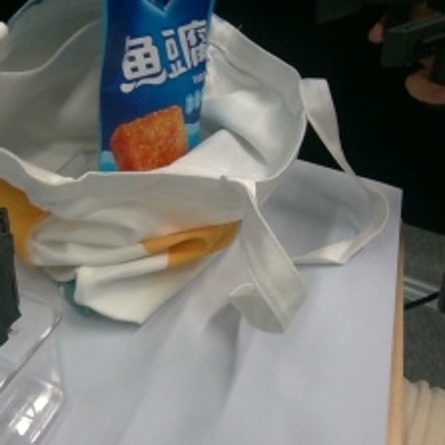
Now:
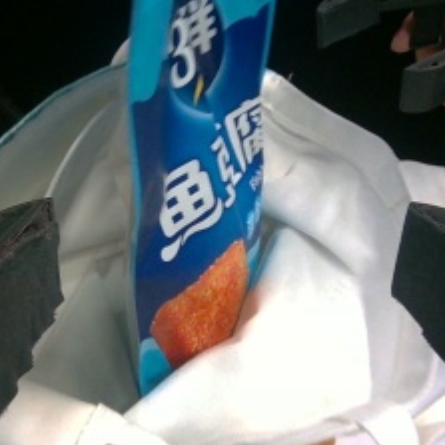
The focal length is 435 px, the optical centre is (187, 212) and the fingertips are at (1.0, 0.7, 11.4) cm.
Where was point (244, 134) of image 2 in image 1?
[192, 44]
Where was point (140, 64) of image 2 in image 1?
out of view
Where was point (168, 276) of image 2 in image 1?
[124, 104]
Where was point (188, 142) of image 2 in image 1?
[146, 24]
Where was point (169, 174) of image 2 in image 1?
[131, 40]
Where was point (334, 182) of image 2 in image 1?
[264, 106]
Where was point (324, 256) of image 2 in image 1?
[248, 151]
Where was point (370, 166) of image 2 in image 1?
[287, 92]
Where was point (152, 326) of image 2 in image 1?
[111, 141]
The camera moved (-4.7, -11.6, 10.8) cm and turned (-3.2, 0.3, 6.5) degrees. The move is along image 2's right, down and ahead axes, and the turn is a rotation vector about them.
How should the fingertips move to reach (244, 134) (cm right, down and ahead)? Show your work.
Same point in image 1: (192, 44)
Lens distortion: small
Corrected for the turn = (192, 44) rotated by (3.2, -0.3, -6.5) degrees = (169, 16)
Disparity in y = 16 - 134 = -118 px
Pixels from centre = 16 - 212 = -196 px
Depth = (focal length · move down - pixels from centre · move ahead) / disparity = (435 · (-11.6) - (-196) · 10.8) / (-118) = (-5046 - (-2116.8)) / (-118) = -2929.2 / (-118) = 24.8 cm
Right of the camera = (x - centre x) · depth / focal length = (244 - 187) · 24.8 / 435 = 3.2 cm
Down from the camera = (y - centre y) · depth / focal length = (134 - 212) · 24.8 / 435 = -4.4 cm
Offset = (right, down, depth) - fingertips = (3.2, -4.4, 24.8) - (1.0, 0.7, 11.4) = (2.2, -5.1, 13.4) cm
If I closed now, would that point be between the fingertips? no
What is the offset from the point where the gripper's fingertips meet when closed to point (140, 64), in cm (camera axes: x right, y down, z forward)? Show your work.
Same point in image 1: out of view, so can't triangulate
Depth ≈ 13.9 cm
Right of the camera = (x - centre x) · depth / focal length = (140 - 187) · 13.9 / 435 = -1.5 cm
Down from the camera = (y - centre y) · depth / focal length = (64 - 212) · 13.9 / 435 = -4.7 cm
Offset = (right, down, depth) - fingertips = (-1.5, -4.7, 13.9) - (1.0, 0.7, 11.4) = (-2.5, -5.4, 2.5) cm
If I closed now, would that point be between the fingertips? no
